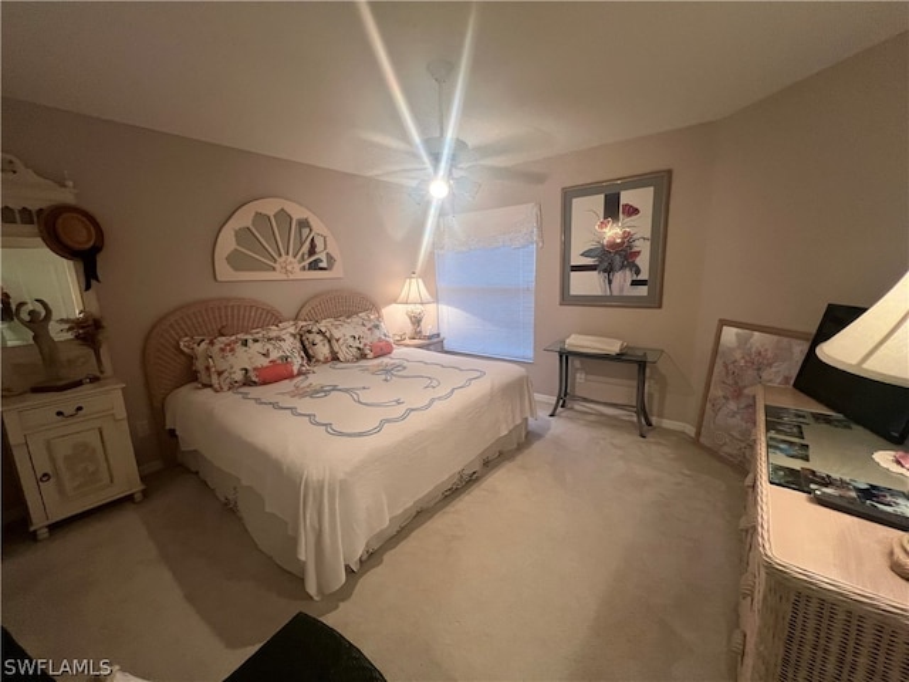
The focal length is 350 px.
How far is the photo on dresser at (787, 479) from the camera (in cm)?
109.6
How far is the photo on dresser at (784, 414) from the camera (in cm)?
153.4
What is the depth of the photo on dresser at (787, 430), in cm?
140.7
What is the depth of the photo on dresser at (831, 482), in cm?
104.9
